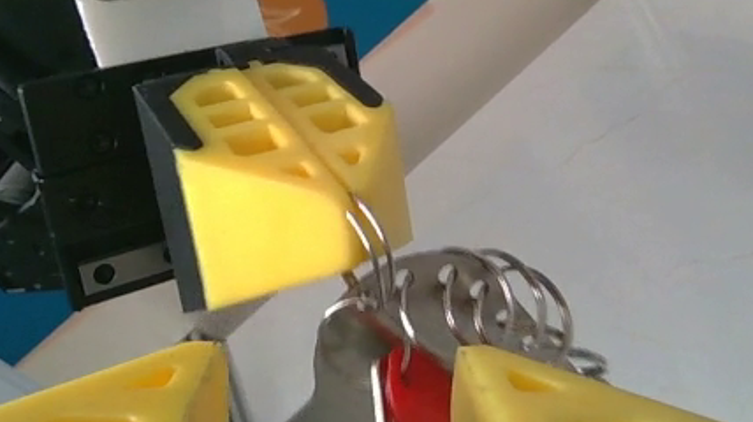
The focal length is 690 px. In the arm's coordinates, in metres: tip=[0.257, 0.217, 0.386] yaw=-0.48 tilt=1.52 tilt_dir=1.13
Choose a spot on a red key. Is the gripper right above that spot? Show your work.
Red key: at (417, 392)
Where the gripper would land: below the picture
Error right in the picture ≈ -0.007 m
Error up in the picture ≈ 0.024 m
Picture right, in the arm's axes = (cos(yaw), sin(yaw)) = (cos(-0.48), sin(-0.48)) = (0.887, -0.462)
Picture up, in the arm's axes = (-sin(yaw), cos(yaw)) = (0.462, 0.887)
Move = error right × picture right + error up × picture up = -0.007 × (0.887, -0.462) + 0.024 × (0.462, 0.887) = (0.005, 0.025) m
Target = tip + move = (0.257, 0.217) + (0.005, 0.025) = (0.262, 0.242) m
Distance to move = √(0.005² + 0.025²) = 0.025 m
Lined up (within 0.02 m)? 0.025 ≥ 0.02, so no
